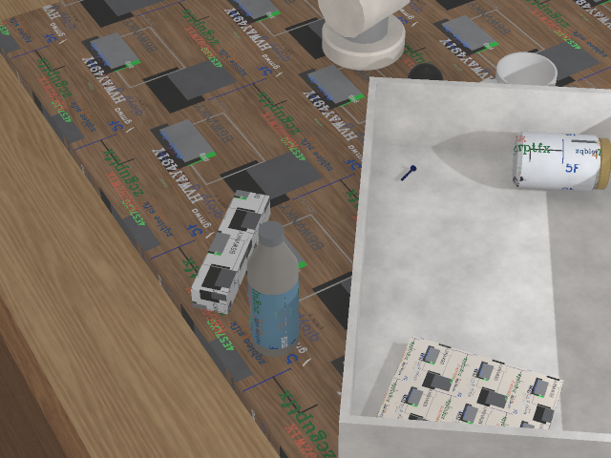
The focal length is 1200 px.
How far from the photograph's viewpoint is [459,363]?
1.481m

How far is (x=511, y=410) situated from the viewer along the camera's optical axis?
1.430 metres

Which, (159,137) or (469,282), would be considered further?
(159,137)

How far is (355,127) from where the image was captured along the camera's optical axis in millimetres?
1820

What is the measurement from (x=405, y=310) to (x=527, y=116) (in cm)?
36.7

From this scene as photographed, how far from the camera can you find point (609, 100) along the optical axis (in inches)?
66.59

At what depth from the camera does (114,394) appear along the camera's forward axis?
259.3 cm

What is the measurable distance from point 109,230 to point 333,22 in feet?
4.000

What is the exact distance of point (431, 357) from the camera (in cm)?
148.7

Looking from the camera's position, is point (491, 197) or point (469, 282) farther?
point (491, 197)

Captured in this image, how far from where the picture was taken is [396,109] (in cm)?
173.8

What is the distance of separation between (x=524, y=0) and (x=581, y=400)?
0.844 metres

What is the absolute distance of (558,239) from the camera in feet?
5.406

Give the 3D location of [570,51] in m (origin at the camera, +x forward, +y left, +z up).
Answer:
(1.950, -0.429, 0.288)

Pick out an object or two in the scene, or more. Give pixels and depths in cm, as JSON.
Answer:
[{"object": "box", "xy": [230, 252], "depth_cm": 158.6}, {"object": "jar", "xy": [561, 161], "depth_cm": 166.1}]

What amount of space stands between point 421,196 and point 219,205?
0.943ft

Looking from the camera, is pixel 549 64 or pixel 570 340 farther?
pixel 549 64

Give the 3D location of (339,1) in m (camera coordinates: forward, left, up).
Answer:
(1.854, -0.052, 0.351)
